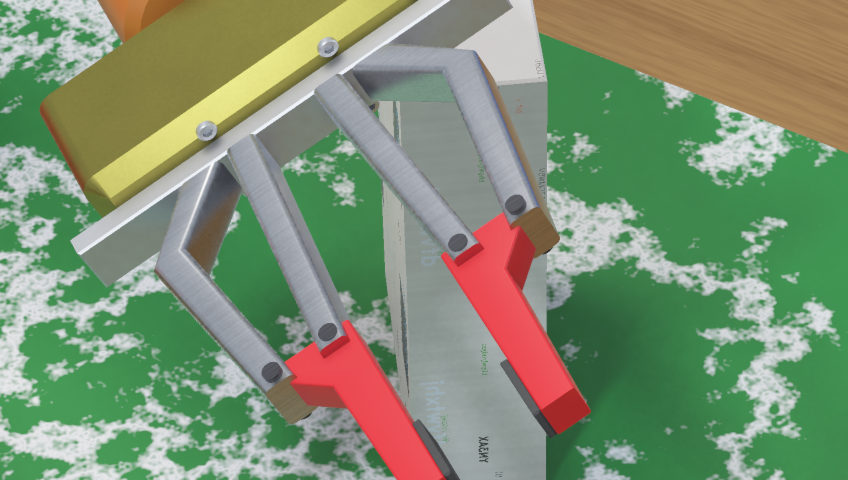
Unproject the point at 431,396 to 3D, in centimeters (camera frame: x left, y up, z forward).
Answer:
(-0.2, -4.5, 102.7)

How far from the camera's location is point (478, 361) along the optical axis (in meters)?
1.018

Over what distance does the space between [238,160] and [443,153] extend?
14.5 centimetres

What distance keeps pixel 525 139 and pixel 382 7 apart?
139 mm

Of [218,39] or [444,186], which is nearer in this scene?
[218,39]

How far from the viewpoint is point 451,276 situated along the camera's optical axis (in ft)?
3.254

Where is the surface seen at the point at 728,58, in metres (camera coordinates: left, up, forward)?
(-0.176, 0.105, 2.071)

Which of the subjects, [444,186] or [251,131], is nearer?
[251,131]

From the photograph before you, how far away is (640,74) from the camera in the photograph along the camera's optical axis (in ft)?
3.894

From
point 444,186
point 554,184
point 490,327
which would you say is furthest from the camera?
point 554,184

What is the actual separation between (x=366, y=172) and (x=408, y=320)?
0.161 metres

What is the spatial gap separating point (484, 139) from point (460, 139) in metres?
0.161

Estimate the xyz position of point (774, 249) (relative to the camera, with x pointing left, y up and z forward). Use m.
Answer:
(-0.111, -0.003, 1.129)

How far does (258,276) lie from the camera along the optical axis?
1126mm

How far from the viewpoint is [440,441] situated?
104.1 centimetres

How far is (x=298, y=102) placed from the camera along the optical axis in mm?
824

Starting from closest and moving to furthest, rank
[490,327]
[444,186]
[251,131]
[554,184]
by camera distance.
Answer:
[490,327] < [251,131] < [444,186] < [554,184]

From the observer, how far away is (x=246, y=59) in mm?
828

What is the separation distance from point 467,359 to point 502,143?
23.4cm

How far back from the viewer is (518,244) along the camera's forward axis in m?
0.776

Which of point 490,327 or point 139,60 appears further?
point 139,60

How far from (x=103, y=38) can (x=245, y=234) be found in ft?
0.350

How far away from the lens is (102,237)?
0.826 metres
